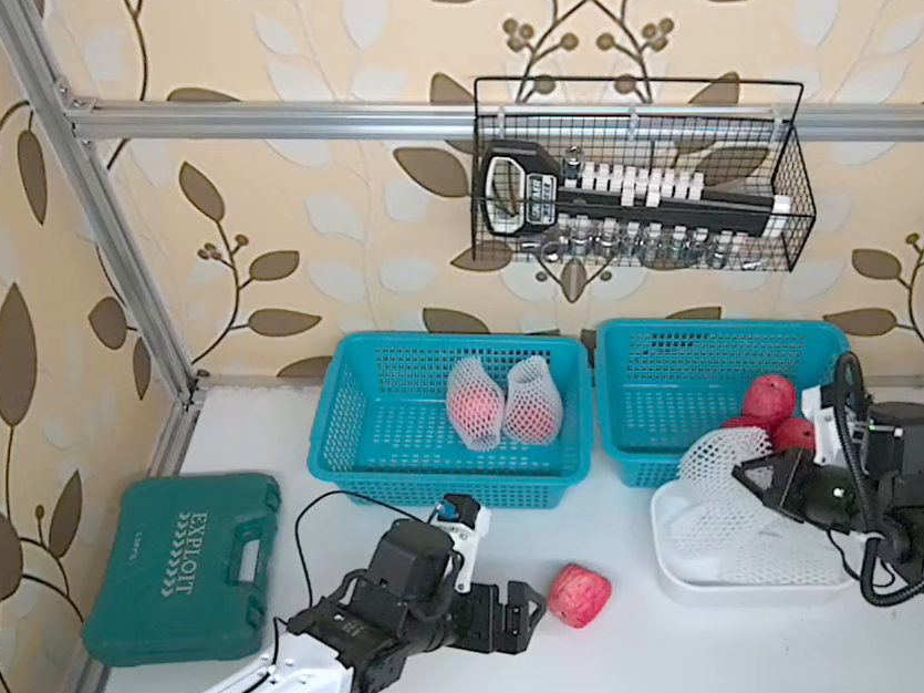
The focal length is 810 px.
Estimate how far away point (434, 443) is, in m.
1.159
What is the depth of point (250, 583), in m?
0.982
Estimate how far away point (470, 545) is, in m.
0.785
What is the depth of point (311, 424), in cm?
104.6
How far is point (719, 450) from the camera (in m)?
0.922
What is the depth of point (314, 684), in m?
0.570
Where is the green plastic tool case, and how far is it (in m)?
(187, 573), 0.965 m
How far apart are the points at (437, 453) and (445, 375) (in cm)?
11.5
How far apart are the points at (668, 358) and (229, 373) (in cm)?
67.8
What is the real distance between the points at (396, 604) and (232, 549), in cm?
41.7
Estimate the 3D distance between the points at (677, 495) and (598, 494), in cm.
13.8
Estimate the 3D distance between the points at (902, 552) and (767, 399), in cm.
48.2
